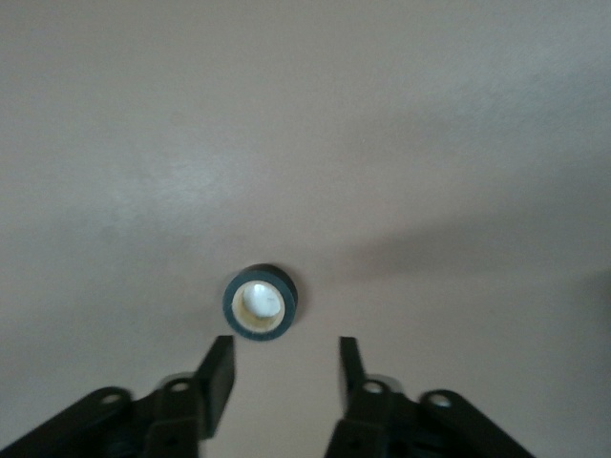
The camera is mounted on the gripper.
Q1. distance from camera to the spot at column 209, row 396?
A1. Seen from the camera, the spot at column 209, row 396 lies at a depth of 12.4 cm.

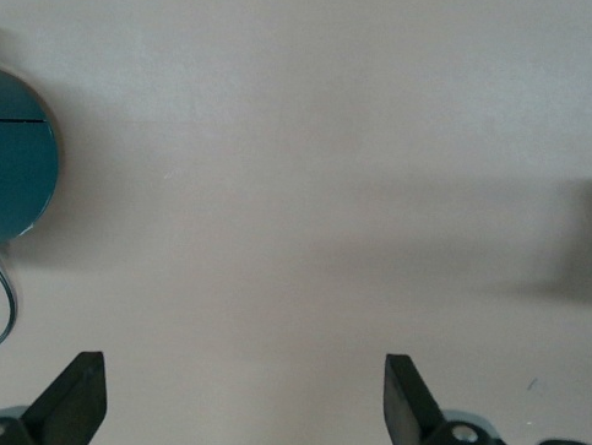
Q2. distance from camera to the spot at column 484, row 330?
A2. Seen from the camera, the spot at column 484, row 330 lies at a depth of 65.6 cm.

